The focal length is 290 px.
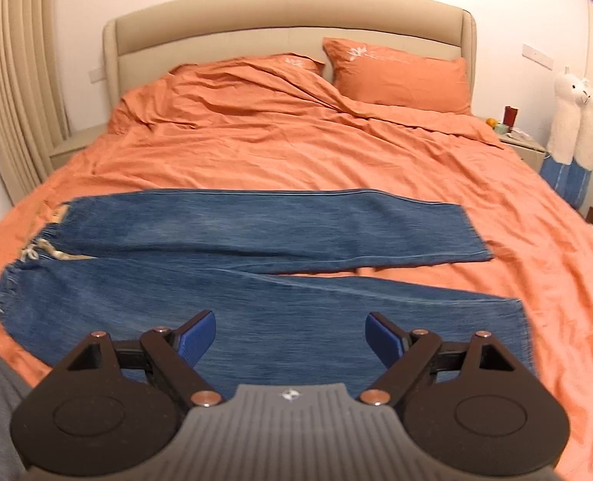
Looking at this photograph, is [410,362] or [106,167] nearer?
[410,362]

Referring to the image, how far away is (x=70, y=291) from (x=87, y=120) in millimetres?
1591

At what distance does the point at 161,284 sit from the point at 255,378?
204mm

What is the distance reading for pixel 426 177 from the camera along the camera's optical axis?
24.69 inches

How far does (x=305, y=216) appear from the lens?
1.702 ft

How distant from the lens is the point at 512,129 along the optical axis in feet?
3.976

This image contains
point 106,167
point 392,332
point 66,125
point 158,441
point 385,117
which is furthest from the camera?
point 66,125

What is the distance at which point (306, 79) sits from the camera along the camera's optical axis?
3.061ft

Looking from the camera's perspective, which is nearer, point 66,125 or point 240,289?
point 240,289

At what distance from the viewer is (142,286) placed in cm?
39.2

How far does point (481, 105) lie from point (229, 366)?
1.674 metres

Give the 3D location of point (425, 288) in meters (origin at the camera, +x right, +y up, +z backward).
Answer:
(0.188, -0.069, -0.383)

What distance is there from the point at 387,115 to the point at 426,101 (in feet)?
0.786

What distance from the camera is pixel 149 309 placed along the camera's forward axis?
370 millimetres

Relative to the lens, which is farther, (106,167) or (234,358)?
(106,167)

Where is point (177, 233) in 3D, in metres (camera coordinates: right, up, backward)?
(-0.215, 0.013, -0.487)

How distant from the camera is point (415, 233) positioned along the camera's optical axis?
0.474m

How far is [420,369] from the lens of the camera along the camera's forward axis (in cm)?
6.7

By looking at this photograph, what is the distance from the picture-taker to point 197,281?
0.400 m

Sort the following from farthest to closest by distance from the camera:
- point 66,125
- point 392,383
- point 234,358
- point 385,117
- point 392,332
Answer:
point 66,125 > point 385,117 > point 234,358 > point 392,332 > point 392,383

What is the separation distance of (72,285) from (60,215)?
0.856ft

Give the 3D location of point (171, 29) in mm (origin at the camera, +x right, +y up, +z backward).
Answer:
(-601, 1033, -1006)

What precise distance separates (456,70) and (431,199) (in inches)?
35.84
